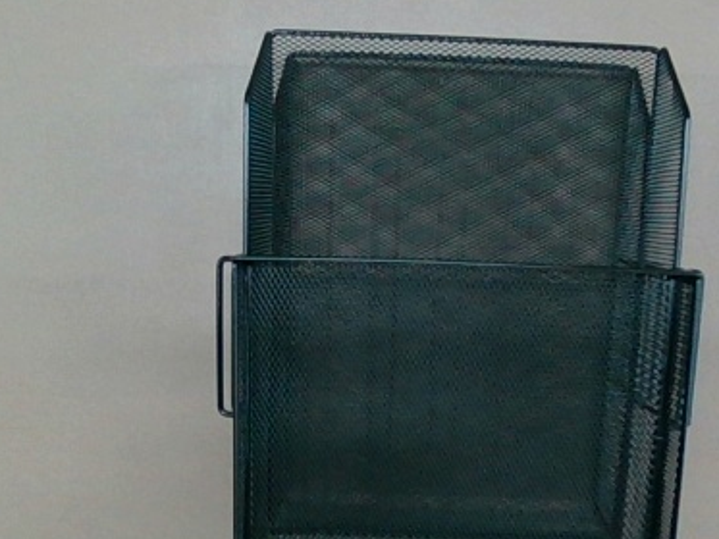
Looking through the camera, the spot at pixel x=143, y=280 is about 552 mm away.
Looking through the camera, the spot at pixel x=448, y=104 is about 528 mm away.
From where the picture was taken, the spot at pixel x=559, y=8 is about 523 mm away.
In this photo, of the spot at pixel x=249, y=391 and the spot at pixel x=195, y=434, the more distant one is the spot at pixel x=195, y=434.
